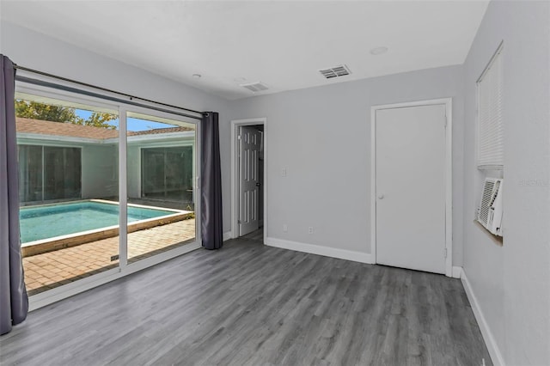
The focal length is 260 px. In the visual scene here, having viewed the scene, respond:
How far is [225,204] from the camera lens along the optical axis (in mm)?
4871

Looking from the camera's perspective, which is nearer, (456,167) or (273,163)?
(456,167)

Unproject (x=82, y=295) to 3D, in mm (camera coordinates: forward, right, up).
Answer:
(2793, -2035, -1188)

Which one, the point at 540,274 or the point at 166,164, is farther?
the point at 166,164

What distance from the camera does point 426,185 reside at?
336cm

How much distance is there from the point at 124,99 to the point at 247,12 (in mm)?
1951

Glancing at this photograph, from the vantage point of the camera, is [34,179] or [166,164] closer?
[34,179]

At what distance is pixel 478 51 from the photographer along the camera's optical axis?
2410 millimetres

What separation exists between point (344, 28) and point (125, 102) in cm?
264

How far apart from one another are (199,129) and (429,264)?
387 centimetres

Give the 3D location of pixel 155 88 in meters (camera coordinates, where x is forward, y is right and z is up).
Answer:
(3.58, -1.62, 1.29)

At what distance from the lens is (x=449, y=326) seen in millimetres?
2209

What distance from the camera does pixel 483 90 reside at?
231 cm

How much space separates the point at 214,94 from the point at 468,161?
12.4 ft

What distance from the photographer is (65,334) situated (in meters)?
2.13

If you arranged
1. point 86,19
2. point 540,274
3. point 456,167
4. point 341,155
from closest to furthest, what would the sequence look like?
1. point 540,274
2. point 86,19
3. point 456,167
4. point 341,155

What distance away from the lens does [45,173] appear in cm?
263

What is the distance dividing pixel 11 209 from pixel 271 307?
95.5 inches

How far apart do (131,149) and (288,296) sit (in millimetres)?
2653

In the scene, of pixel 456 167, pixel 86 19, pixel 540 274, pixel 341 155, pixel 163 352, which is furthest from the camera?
pixel 341 155

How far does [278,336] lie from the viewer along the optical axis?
6.95 feet

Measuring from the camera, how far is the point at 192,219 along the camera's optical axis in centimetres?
443

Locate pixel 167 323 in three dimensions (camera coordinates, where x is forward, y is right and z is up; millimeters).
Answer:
(2283, -934, -1217)
